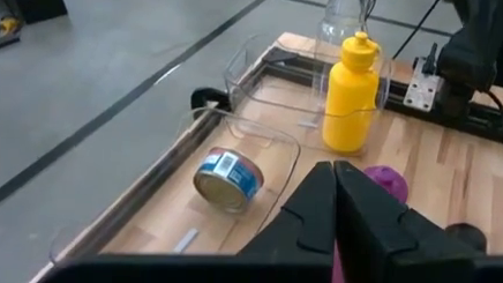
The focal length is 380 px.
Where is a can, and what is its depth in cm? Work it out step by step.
Position in the image: (229, 176)
Opposite edges: (202, 162), (253, 196)
Size in the image = √((253 - 202)² + (196 - 162)²) = 61 px
True size ≈ 7.7 cm
Depth = focal length · true size / size in the image = 380 · 7.7 / 61 = 48.0 cm
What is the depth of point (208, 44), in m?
2.540
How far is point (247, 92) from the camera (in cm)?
70.7
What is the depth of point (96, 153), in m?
1.728
